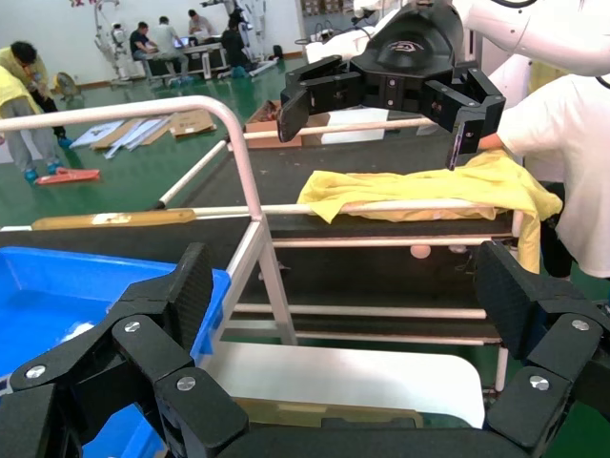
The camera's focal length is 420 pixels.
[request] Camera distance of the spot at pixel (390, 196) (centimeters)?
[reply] The spot at pixel (390, 196) sits about 127.0 centimeters away.
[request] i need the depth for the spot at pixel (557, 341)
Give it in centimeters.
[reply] Around 9.4 centimeters.
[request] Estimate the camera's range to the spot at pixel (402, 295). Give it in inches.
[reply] Roughly 53.8 inches.
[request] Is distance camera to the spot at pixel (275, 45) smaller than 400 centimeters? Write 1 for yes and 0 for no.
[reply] 0
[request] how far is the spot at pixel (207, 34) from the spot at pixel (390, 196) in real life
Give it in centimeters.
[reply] Close to 515.8 centimeters.
